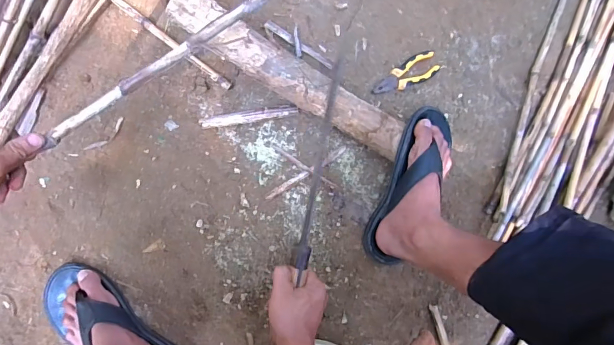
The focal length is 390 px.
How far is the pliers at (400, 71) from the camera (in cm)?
73.5
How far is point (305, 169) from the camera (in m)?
0.693
